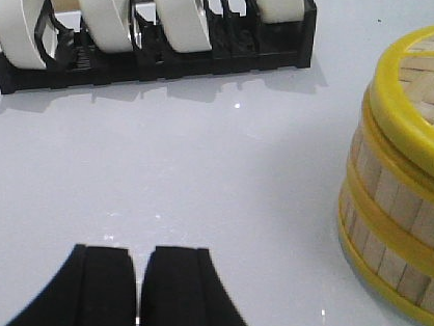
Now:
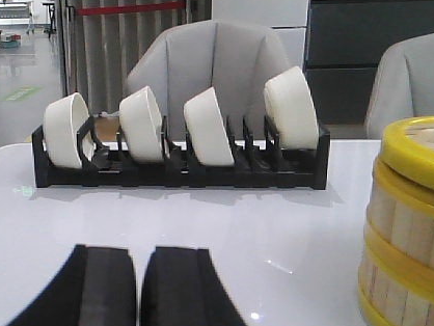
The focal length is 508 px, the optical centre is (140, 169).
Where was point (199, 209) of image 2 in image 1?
[177, 110]
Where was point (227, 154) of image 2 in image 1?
[204, 38]
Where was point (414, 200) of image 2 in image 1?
[402, 173]
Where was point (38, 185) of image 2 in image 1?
[3, 91]
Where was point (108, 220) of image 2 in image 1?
[83, 136]
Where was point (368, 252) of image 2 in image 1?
[350, 194]
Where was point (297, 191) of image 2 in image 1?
[280, 73]
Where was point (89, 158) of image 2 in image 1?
[53, 54]
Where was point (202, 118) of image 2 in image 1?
[174, 2]
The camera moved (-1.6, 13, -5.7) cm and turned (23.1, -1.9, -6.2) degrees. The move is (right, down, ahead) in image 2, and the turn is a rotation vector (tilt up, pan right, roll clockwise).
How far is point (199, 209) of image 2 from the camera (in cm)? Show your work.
Same point in image 1: (177, 110)
Lens distortion: small
With the camera's turn undone = (177, 110) rotated by (-23.1, 1.9, 6.2) degrees = (191, 325)
Disparity in y = 325 - 209 = 116 px
Pixels from centre = 325 - 169 = 156 px
Depth = (focal length * move down - pixels from centre * move ahead) / disparity = (508 * 13 - 156 * (-5.7)) / 116 = (6604 - (-889.2)) / 116 = 7493.2 / 116 = 64.6 cm
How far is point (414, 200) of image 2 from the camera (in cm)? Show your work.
Same point in image 1: (402, 173)
Lens distortion: small
With the camera's turn undone = (402, 173) rotated by (-23.1, 1.9, 6.2) degrees = (439, 427)
Disparity in y = 427 - 200 = 227 px
Pixels from centre = 427 - 169 = 258 px
Depth = (focal length * move down - pixels from centre * move ahead) / disparity = (508 * 13 - 258 * (-5.7)) / 227 = (6604 - (-1470.6)) / 227 = 8074.6 / 227 = 35.6 cm
